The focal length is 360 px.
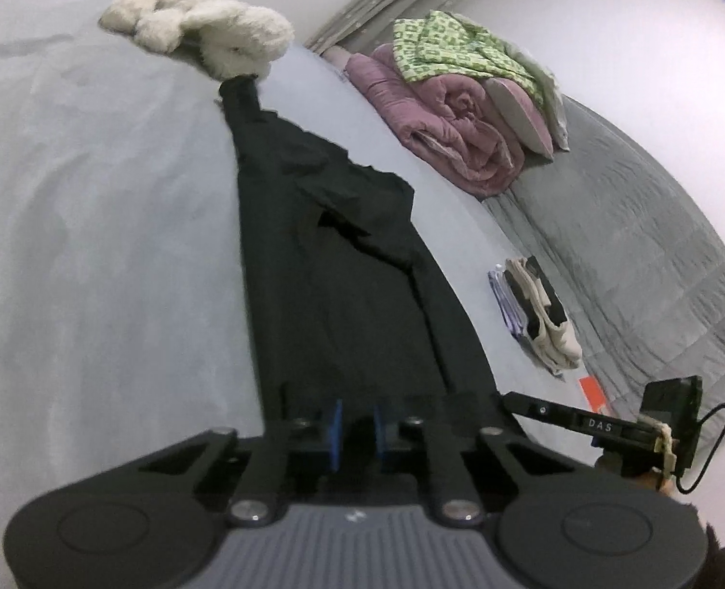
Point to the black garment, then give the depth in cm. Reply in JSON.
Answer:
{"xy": [339, 279], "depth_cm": 26.3}

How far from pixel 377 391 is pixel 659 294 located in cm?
102.1

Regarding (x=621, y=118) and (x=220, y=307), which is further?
(x=621, y=118)

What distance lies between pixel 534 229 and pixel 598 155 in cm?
40.2

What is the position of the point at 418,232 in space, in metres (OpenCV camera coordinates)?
(0.076, -0.086, 0.485)

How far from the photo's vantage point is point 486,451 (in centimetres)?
8.0

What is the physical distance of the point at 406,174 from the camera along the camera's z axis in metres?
0.691

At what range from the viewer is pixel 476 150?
104.7 centimetres

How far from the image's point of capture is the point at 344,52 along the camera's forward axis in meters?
1.801

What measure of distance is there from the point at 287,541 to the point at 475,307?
1.454ft

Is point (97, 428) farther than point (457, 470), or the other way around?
point (97, 428)

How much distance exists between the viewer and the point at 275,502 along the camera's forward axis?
60 millimetres

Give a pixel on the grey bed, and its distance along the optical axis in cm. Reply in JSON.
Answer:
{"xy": [93, 269], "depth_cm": 12.6}

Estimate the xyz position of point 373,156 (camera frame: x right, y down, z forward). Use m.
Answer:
(0.020, -0.241, 0.600)

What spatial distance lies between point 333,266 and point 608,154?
49.12 inches

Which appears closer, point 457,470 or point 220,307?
point 457,470

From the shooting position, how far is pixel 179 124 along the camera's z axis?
24.8cm

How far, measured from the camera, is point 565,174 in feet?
3.514

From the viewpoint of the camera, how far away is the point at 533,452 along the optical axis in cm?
7.7
